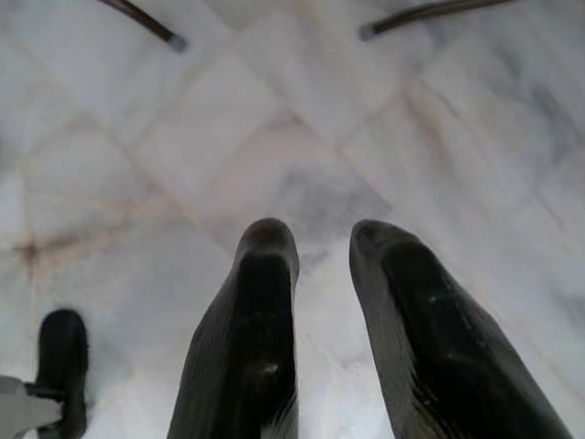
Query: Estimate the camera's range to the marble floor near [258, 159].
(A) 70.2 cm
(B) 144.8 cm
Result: (A)
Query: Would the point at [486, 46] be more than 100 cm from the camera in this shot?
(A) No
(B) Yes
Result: (A)
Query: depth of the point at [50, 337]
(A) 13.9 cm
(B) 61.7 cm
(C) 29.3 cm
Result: (B)
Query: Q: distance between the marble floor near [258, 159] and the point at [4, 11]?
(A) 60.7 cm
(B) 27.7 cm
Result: (A)
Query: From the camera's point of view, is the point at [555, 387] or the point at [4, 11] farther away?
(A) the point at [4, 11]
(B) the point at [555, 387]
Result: (A)
